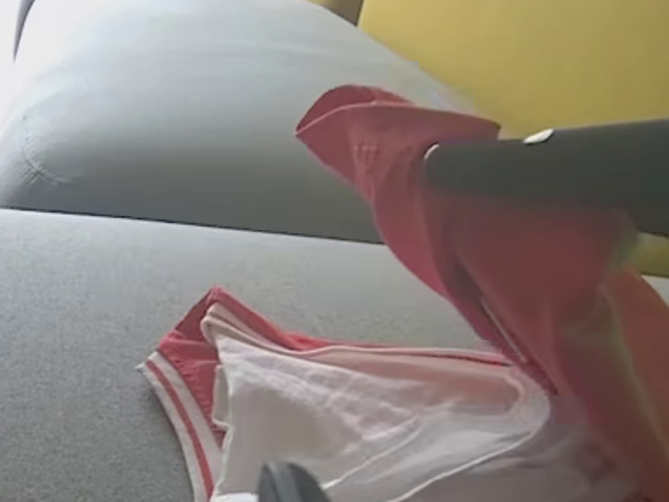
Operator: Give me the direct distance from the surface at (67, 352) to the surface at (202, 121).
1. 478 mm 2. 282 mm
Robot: 1
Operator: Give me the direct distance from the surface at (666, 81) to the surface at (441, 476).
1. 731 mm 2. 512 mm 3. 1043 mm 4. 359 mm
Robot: 1
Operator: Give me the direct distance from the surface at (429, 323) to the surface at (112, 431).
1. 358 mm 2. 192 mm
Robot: 2
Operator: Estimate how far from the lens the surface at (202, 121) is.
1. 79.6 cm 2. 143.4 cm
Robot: 1
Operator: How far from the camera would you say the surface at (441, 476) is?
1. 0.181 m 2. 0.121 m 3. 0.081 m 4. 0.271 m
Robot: 4
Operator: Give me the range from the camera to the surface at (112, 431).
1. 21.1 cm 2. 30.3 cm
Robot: 2
